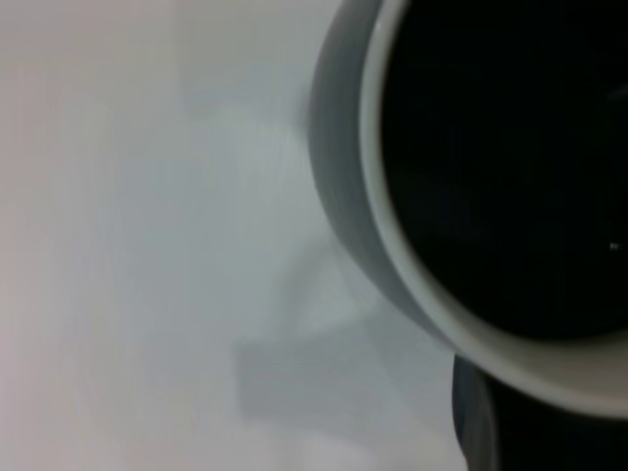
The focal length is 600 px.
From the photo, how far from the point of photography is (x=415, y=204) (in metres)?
0.187

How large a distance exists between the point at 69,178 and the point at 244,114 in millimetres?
58

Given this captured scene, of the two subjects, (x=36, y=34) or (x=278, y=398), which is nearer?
(x=36, y=34)

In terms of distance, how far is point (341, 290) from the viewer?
0.643 feet

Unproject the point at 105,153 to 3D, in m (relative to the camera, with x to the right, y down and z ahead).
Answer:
(-0.063, -0.027, 0.187)

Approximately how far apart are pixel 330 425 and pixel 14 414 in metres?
0.105

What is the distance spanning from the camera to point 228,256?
0.193m

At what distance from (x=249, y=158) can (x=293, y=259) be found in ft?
0.116

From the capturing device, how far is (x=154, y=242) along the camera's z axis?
7.54 inches

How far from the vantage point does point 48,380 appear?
19.7cm

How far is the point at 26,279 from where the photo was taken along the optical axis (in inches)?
7.56

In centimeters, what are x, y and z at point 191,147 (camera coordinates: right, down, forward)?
(-3.7, -2.9, 18.7)

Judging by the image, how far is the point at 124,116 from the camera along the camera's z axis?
18.5 centimetres

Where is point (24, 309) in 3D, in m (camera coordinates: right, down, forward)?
(-0.091, 0.022, 0.194)

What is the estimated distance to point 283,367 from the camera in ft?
0.654

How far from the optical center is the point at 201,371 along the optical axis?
19.9 cm

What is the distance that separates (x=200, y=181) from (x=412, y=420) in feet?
0.351

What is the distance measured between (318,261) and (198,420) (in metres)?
0.067
